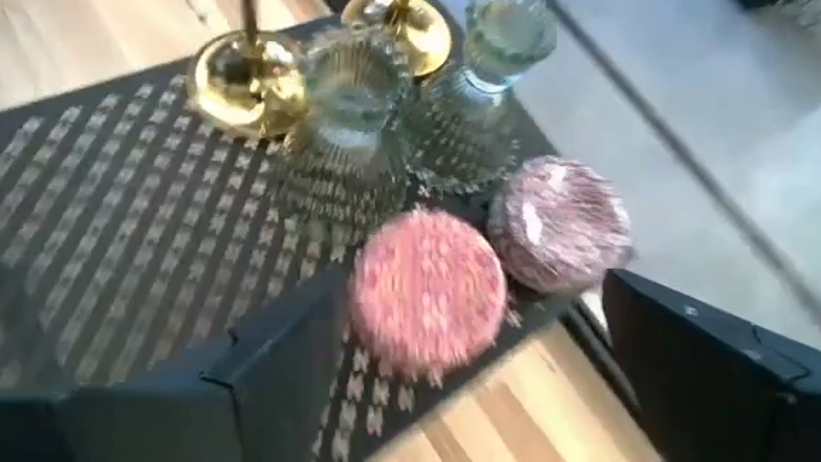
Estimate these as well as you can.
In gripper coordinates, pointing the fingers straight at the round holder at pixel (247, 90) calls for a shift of 11 centimetres to the left and 3 centimetres up.
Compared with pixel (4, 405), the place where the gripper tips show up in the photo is higher.
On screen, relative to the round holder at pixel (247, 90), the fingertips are lower.
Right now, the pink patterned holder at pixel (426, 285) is 7 centimetres from the gripper tips.
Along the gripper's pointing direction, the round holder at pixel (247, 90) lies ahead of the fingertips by 14 centimetres.
